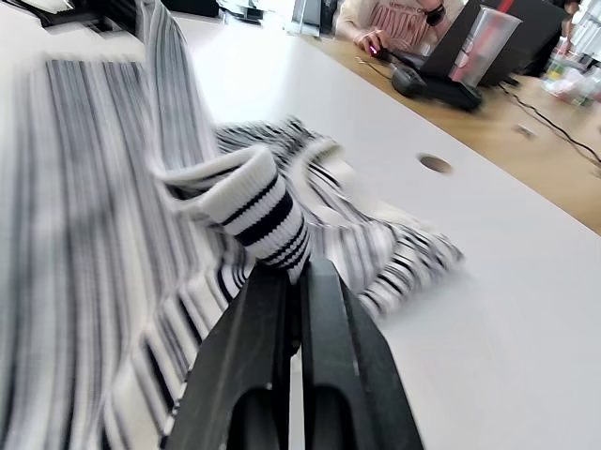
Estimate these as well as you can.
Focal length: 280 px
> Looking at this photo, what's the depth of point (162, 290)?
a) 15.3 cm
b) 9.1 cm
a
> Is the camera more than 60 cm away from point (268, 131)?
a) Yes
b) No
b
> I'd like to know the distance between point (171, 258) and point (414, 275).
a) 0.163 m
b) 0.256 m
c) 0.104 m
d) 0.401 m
a
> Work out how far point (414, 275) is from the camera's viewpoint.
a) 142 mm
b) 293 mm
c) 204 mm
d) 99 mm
c
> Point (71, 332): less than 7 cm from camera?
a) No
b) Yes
a
